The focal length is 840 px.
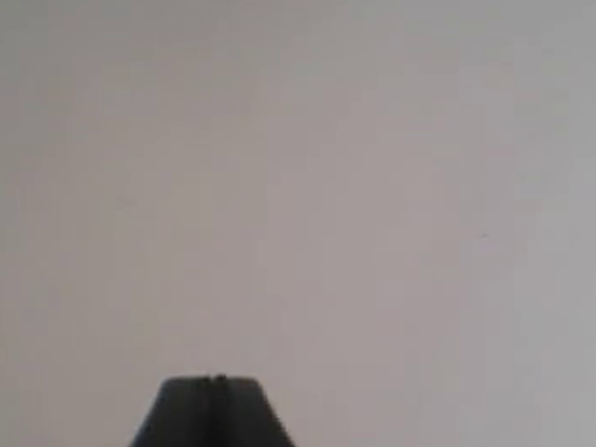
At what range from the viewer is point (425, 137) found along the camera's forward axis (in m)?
0.590

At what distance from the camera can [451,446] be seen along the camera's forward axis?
2.102 ft

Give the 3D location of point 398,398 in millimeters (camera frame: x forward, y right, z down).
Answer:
(629, 72, 127)

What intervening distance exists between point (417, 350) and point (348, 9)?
0.246 metres

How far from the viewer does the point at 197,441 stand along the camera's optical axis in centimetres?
9.5

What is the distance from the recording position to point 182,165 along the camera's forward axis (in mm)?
578

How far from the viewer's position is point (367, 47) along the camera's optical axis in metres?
0.573

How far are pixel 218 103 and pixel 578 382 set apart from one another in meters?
0.329

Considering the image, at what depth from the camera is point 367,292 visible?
1.999 ft

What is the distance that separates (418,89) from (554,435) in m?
0.275

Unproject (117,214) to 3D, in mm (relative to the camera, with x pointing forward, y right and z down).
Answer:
(581, -127, -6)

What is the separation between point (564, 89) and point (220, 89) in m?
0.232

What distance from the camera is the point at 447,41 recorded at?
0.578 m

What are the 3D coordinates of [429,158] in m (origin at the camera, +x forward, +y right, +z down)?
(0.594, 0.089, -0.045)

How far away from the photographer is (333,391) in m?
0.623

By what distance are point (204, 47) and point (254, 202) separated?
0.368 feet

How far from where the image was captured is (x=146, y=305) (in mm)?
598

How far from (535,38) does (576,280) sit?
172mm
